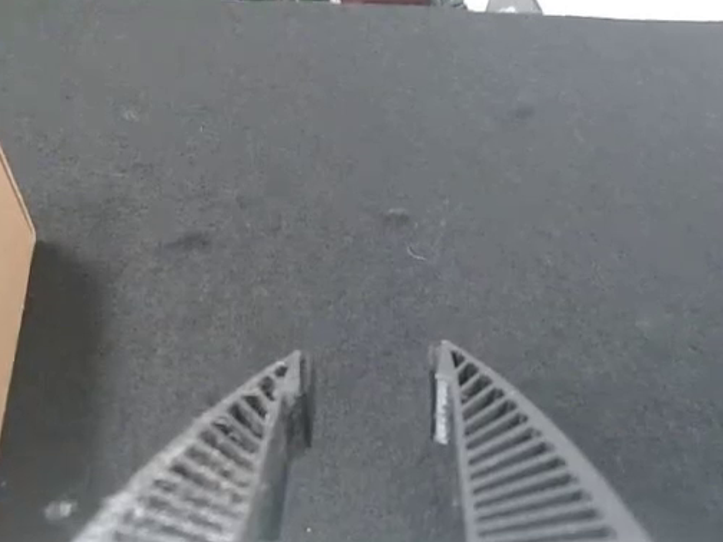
Between the spot at pixel column 596, row 327 and the spot at pixel column 283, row 37, which is further from where the shot was taken?
Answer:
spot at pixel column 283, row 37
What depth would a depth sensor at the camera report for the spot at pixel column 497, row 433? Answer in millimeters. Roughly is fine.
Answer:
107
Quick one: depth of the spot at pixel column 498, row 333? Answer in millimeters. Roughly is fine.
Answer:
244
Estimate how far from the lens the spot at pixel column 564, row 89 is. Answer in millimeters. Roughly is fine.
Answer:
345
